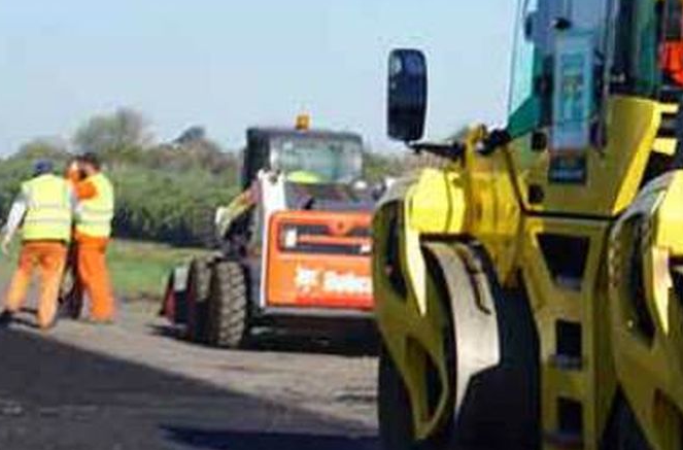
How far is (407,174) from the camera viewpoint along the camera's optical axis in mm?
11732

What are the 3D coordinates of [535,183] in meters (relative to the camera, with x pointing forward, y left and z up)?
(9.70, -0.72, 0.15)

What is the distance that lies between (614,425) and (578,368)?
0.45 m

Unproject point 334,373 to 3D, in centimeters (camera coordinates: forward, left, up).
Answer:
(1974, 5, -112)

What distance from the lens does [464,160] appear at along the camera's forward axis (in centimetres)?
1062

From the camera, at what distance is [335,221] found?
22.0 m

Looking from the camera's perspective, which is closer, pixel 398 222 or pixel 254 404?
pixel 398 222

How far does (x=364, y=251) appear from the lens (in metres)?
21.8

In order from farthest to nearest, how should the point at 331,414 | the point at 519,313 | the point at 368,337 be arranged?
the point at 368,337, the point at 331,414, the point at 519,313

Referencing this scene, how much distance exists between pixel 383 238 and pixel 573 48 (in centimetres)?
159

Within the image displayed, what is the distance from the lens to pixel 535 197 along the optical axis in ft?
31.8

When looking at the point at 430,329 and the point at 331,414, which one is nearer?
the point at 430,329

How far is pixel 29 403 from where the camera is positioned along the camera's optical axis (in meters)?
15.3

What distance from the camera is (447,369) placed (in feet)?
32.7

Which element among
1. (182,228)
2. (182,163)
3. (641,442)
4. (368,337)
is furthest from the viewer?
(182,163)

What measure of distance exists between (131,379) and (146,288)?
17.0 meters

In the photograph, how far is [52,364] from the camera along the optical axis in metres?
18.6

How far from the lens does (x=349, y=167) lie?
2450cm

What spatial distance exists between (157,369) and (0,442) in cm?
578

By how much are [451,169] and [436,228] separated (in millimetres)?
377

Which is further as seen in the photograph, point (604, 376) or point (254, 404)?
point (254, 404)

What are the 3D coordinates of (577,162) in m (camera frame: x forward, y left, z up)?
(9.25, -0.84, 0.22)

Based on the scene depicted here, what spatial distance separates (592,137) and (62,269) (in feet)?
48.3
